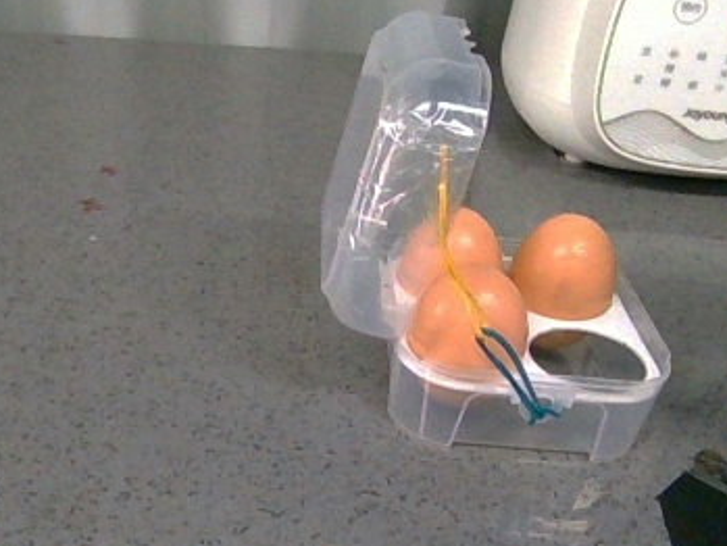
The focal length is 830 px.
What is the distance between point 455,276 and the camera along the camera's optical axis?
30.4 centimetres

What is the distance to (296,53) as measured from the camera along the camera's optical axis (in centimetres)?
75.9

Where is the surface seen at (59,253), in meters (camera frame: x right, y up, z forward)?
(-0.151, 0.010, 0.398)

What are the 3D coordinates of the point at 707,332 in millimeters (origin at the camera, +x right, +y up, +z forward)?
(160, -29, 414)

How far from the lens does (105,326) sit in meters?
0.349

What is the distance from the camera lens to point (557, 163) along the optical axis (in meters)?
0.578

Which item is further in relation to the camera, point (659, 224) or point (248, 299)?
point (659, 224)

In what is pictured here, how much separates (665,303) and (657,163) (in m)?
0.128

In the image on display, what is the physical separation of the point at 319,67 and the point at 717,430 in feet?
1.594

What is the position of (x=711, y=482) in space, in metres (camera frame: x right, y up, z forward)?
(0.039, -0.024, 0.098)

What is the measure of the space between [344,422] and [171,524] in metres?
0.082

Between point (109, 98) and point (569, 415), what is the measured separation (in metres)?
0.436

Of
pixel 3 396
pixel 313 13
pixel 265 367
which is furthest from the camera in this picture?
pixel 313 13

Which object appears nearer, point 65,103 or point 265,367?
point 265,367

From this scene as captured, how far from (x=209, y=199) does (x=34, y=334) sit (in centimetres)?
15.8

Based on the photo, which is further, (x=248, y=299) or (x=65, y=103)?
(x=65, y=103)

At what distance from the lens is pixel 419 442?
12.32 inches

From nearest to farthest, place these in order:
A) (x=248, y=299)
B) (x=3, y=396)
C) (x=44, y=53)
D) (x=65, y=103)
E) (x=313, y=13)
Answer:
(x=3, y=396) < (x=248, y=299) < (x=65, y=103) < (x=44, y=53) < (x=313, y=13)

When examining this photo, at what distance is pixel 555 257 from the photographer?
33.6cm

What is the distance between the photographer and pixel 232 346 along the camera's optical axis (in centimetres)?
34.9

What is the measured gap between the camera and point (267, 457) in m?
0.294

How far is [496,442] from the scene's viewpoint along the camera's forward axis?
0.313 m

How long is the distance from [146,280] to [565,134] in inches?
11.68
